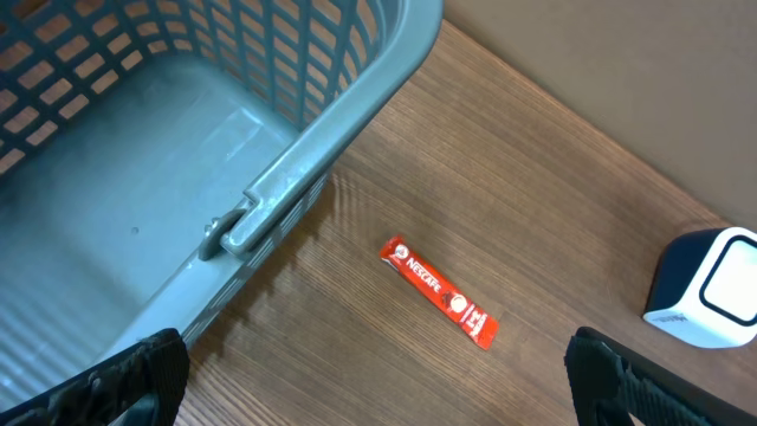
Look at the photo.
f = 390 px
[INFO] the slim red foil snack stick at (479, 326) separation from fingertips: 35.5 centimetres
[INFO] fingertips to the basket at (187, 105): 41.1 centimetres
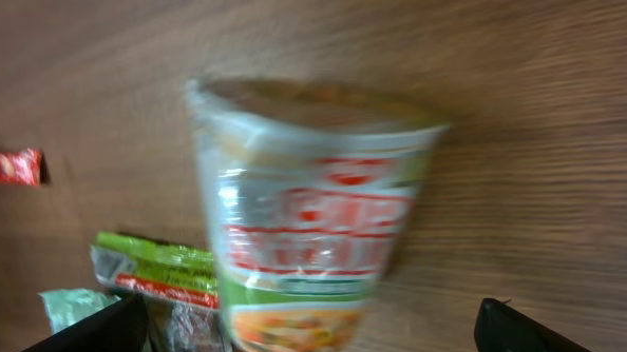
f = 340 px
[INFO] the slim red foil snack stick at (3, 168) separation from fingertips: 39.2 centimetres
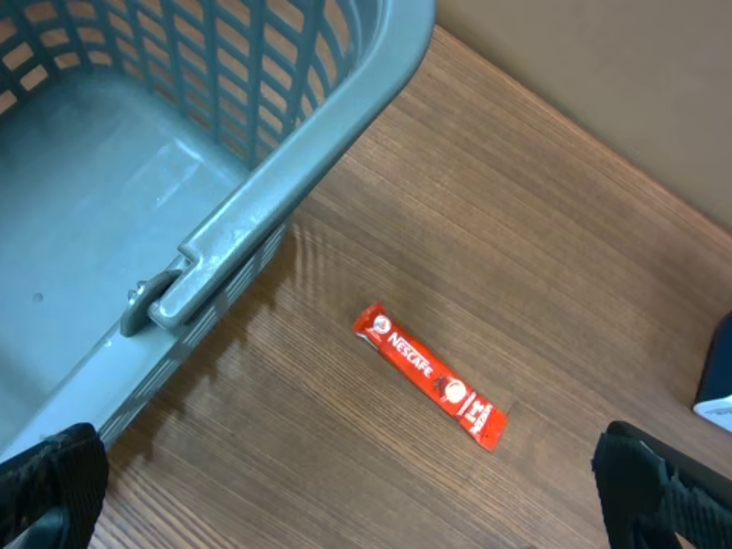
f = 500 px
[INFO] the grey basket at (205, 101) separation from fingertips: 34.4 centimetres
